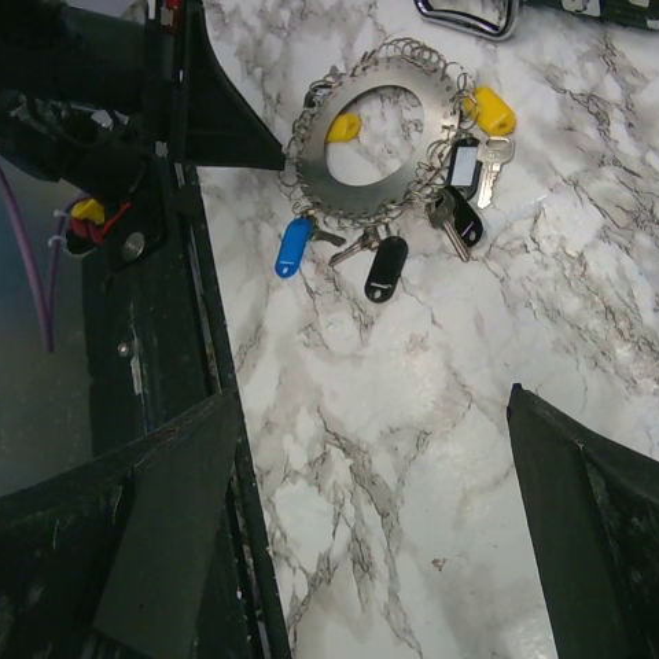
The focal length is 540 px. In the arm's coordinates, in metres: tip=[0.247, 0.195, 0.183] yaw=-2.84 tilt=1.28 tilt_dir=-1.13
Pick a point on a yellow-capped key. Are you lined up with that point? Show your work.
Yellow-capped key: at (494, 117)
Where the gripper would land if it went straight down: (514, 473)
Gap right in the image ≈ 0.012 m (as if seen from straight overhead; perspective puts the point's pixel left of the landing spot)
Gap up in the image ≈ 0.232 m
Image right, in the arm's axes = (cos(yaw), sin(yaw)) = (cos(-2.84), sin(-2.84)) = (-0.955, -0.297)
Image up, in the arm's axes = (-sin(yaw), cos(yaw)) = (0.297, -0.955)
Move = gap right · image right + gap up · image up = 0.012 · (-0.955, -0.297) + 0.232 · (0.297, -0.955) = (0.057, -0.225) m
New position = tip + move = (0.247, 0.195) + (0.057, -0.225) = (0.304, -0.030) m
Length of the move = √(0.057² + (-0.225)²) = 0.232 m
Lined up (within 0.02 m)? 0.232 ≥ 0.02, so no
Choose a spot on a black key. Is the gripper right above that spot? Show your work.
Black key: at (387, 264)
Where the gripper would land if it went straight down: (514, 473)
Gap right in the image ≈ -0.072 m
Gap up in the image ≈ 0.143 m
Image right, in the arm's axes = (cos(yaw), sin(yaw)) = (cos(-2.84), sin(-2.84)) = (-0.955, -0.297)
Image up, in the arm's axes = (-sin(yaw), cos(yaw)) = (0.297, -0.955)
Move = gap right · image right + gap up · image up = -0.072 · (-0.955, -0.297) + 0.143 · (0.297, -0.955) = (0.111, -0.115) m
New position = tip + move = (0.247, 0.195) + (0.111, -0.115) = (0.358, 0.080) m
Length of the move = √(0.111² + (-0.115)²) = 0.160 m
Lined up (within 0.02 m)? 0.160 ≥ 0.02, so no
